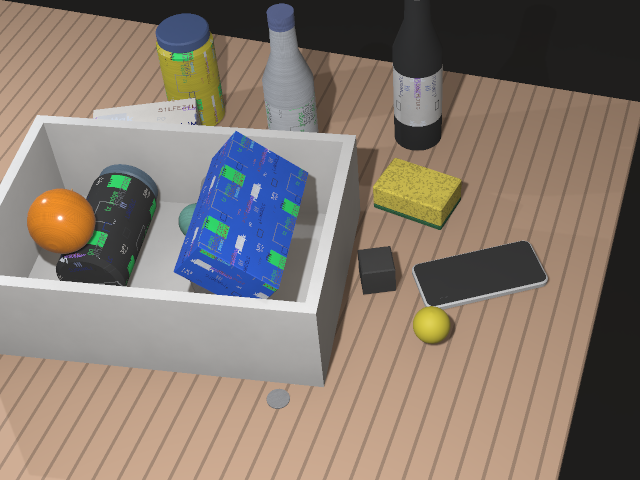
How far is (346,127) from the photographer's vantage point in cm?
141.7

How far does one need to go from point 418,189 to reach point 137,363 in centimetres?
38.1

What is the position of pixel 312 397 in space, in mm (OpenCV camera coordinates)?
(-8, 163, 1130)

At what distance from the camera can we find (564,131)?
1.384 m

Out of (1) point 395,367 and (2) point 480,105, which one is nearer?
(1) point 395,367

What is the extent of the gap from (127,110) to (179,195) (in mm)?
132

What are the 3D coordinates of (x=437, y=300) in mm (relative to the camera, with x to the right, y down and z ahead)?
(129, 66, 1197)

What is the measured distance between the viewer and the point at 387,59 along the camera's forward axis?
2.712 metres

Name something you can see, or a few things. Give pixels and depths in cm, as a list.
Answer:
- ball [431,324]: 114.0 cm
- cube [377,270]: 119.4 cm

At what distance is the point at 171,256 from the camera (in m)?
1.277

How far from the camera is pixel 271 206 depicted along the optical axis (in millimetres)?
1158

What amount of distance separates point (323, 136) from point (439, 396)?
319mm

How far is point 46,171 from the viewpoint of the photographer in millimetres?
1296

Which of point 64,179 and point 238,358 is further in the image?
point 64,179

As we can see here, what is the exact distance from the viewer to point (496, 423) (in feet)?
3.586

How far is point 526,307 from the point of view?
1192 mm

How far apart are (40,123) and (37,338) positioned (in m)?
0.267
